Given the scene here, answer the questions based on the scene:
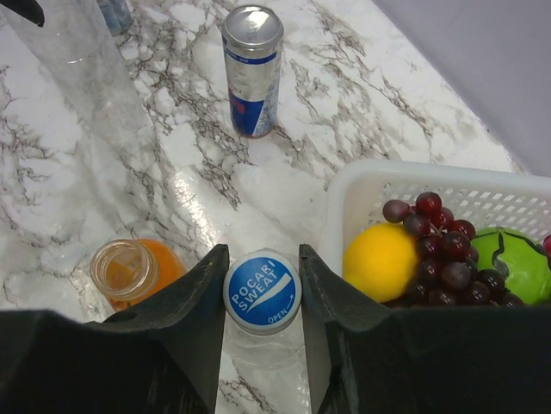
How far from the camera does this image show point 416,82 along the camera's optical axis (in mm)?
443

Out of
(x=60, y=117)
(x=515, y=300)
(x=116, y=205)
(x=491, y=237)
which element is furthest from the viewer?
(x=60, y=117)

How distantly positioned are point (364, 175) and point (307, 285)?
0.18m

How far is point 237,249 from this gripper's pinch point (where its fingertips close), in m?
0.20

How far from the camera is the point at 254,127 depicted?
37.1 centimetres

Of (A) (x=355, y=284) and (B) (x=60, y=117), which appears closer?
(A) (x=355, y=284)

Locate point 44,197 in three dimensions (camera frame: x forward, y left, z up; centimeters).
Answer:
(35.2, 24.5, 1.1)

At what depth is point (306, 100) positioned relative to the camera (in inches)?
16.52

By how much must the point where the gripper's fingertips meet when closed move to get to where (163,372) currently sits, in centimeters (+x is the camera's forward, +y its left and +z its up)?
(-8.5, 1.6, -1.1)

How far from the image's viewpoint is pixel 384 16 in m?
0.49

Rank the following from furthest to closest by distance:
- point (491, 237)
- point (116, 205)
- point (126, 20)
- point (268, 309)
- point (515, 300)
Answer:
point (126, 20) → point (116, 205) → point (491, 237) → point (515, 300) → point (268, 309)

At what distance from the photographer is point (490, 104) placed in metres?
0.42

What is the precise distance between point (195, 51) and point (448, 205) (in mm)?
357

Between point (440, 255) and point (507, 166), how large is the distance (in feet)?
0.74

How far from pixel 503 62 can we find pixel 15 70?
0.58 m

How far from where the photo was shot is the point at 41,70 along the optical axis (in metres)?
0.41

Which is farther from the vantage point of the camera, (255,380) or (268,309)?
(255,380)

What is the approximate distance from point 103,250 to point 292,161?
223 millimetres

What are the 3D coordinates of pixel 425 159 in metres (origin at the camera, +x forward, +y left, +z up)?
(0.400, -0.176, 0.059)

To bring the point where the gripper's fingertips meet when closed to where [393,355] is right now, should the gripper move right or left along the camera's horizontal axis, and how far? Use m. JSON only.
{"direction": "right", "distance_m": 0.019}

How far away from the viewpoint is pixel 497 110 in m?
0.41

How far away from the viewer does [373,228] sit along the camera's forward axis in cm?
29.3

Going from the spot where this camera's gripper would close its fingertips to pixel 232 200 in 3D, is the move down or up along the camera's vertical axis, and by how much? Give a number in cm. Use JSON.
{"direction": "up", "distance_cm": 2.9}

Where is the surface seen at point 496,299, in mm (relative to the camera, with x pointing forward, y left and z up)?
(244, -160, -66)

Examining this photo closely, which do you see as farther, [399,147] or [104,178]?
[399,147]

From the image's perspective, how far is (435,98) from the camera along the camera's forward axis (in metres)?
0.43

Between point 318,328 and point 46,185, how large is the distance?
38.2cm
